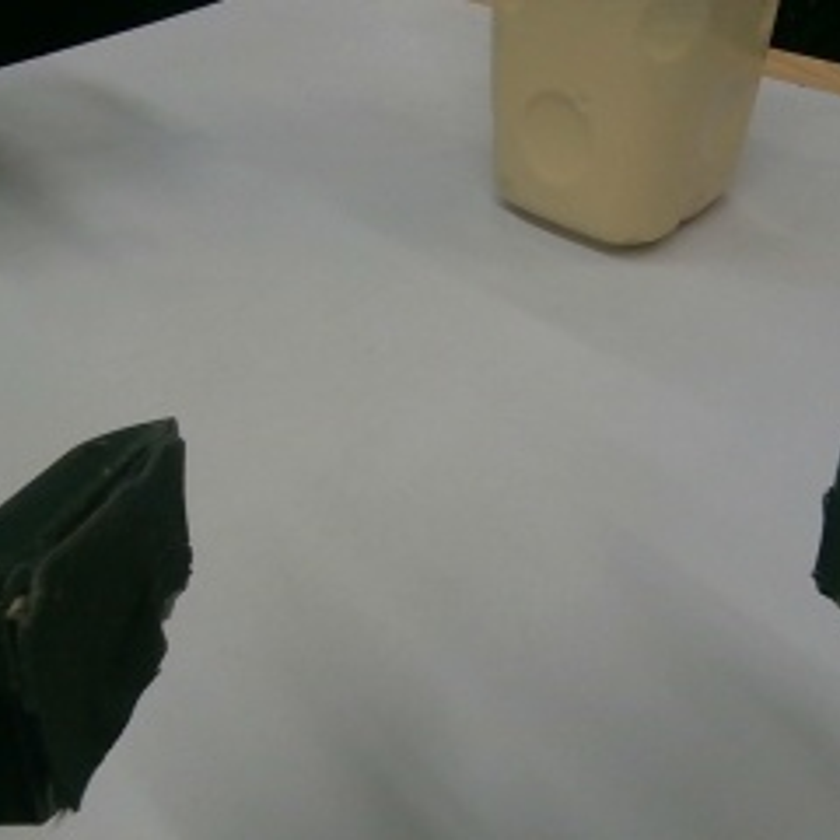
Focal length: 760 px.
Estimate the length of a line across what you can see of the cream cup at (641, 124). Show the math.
True size ≈ 9.5 cm
Opposite edges: (495, 124), (747, 124)
Size in pixels = 747 − 495 = 252 px
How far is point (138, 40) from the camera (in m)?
0.511
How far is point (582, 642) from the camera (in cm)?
18.0
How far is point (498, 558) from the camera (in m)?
0.198
